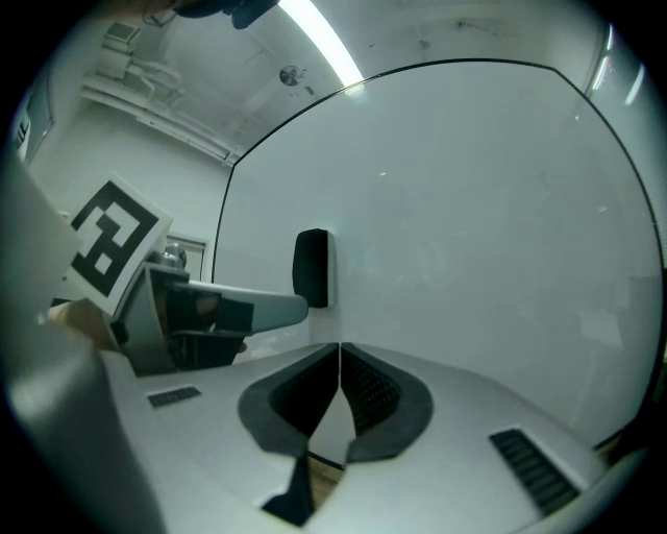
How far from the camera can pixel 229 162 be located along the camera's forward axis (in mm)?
1475

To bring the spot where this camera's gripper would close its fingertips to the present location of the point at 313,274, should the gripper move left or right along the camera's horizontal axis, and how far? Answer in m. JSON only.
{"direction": "left", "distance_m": 0.024}

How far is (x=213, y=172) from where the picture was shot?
1581 mm

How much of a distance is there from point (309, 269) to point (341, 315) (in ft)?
0.25

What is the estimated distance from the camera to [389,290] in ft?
0.61

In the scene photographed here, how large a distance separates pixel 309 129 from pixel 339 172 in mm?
198

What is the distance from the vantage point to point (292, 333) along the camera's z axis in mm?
250

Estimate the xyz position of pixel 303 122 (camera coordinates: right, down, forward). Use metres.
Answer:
(-0.087, -0.382, 0.330)

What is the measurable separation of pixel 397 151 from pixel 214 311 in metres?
0.29

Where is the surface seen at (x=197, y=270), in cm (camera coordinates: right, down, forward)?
(-162.3, 5.8, 149.0)

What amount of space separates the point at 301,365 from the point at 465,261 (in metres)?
0.19

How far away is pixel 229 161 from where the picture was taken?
57.47 inches

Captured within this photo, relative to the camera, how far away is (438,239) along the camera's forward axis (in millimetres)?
164

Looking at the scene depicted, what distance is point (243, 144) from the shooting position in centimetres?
176.2

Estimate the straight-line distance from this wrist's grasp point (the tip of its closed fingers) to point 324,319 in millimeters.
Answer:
120

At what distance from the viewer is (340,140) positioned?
0.845 ft

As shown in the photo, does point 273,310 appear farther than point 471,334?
No

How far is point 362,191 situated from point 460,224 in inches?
5.53

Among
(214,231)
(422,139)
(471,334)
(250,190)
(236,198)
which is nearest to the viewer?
(471,334)

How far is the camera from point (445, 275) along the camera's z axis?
156 millimetres

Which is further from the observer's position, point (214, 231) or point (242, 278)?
point (214, 231)

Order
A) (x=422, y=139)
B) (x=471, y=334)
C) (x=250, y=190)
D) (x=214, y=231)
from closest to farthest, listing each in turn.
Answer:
(x=471, y=334) → (x=422, y=139) → (x=250, y=190) → (x=214, y=231)

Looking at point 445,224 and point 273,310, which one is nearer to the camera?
point 273,310

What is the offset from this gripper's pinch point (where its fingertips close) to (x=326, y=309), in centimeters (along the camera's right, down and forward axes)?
(-0.7, 1.0, 11.7)

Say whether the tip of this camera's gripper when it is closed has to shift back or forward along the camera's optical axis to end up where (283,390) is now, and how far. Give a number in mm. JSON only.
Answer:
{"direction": "back", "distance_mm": 58}

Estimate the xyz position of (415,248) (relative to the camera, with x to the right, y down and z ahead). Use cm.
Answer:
(9.4, -2.0, 17.6)

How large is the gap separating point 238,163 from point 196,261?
162.2 cm
